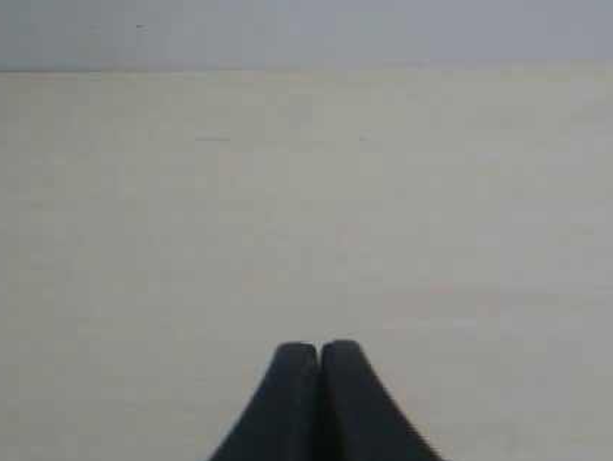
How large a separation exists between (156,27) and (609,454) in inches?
20.10

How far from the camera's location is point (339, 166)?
1.736ft

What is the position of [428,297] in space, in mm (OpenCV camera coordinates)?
(69, 37, 408)

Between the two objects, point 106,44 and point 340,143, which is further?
point 106,44

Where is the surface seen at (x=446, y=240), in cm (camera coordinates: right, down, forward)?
(8.8, 0.6, 45.2)

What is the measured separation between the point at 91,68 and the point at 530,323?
0.473m

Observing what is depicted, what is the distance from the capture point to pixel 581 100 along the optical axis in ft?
2.037

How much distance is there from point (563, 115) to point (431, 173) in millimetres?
157

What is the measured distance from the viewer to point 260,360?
369 mm

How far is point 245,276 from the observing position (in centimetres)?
42.4

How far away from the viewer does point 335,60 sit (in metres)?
0.678

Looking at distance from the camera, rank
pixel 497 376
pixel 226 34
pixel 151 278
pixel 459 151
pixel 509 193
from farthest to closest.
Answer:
pixel 226 34 > pixel 459 151 > pixel 509 193 > pixel 151 278 > pixel 497 376

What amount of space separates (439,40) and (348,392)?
0.618m

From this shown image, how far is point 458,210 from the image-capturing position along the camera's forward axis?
0.480 meters

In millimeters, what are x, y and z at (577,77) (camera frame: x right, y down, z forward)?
(251, -142, 667)

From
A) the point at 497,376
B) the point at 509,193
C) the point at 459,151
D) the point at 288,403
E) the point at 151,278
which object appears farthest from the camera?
the point at 459,151

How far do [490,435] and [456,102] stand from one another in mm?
358

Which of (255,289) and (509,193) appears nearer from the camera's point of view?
(255,289)

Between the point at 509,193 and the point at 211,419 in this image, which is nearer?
the point at 211,419

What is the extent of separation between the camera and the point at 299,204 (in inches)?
19.17

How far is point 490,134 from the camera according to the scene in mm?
569

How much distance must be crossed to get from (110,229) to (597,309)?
0.295m

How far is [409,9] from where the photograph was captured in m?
0.652
